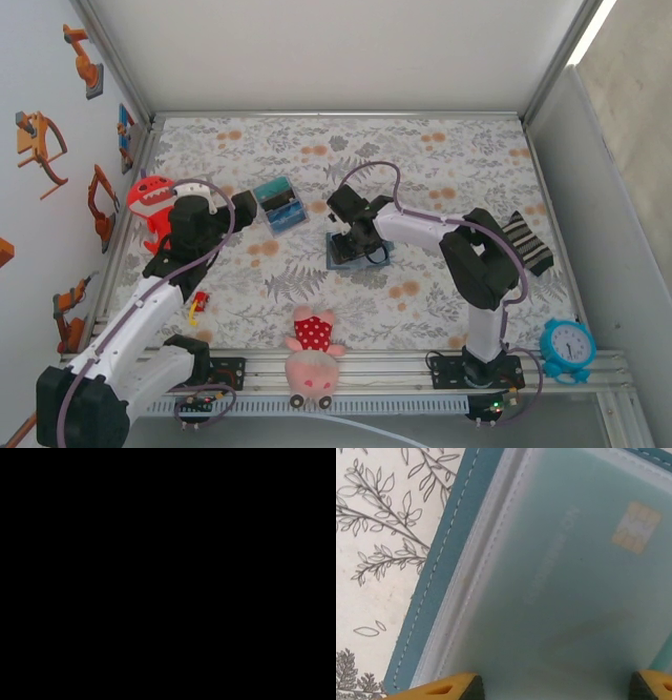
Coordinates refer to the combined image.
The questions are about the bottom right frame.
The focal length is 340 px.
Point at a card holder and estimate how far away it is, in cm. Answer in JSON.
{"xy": [464, 524], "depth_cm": 9.7}
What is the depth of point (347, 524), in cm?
10.7
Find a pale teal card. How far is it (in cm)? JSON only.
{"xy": [640, 524], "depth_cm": 8.3}
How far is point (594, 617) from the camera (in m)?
0.091
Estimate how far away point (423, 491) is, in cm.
10.0
